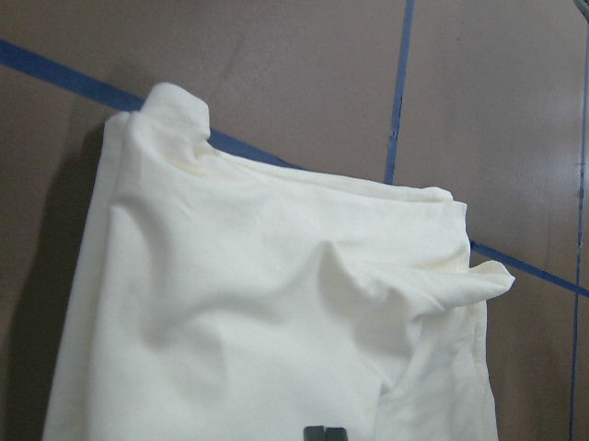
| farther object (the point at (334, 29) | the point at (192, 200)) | the point at (334, 29) |
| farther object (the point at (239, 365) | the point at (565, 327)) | the point at (565, 327) |
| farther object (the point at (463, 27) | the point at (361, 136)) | the point at (463, 27) |
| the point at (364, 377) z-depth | 27.4 cm |
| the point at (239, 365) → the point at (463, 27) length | 36.7 cm |
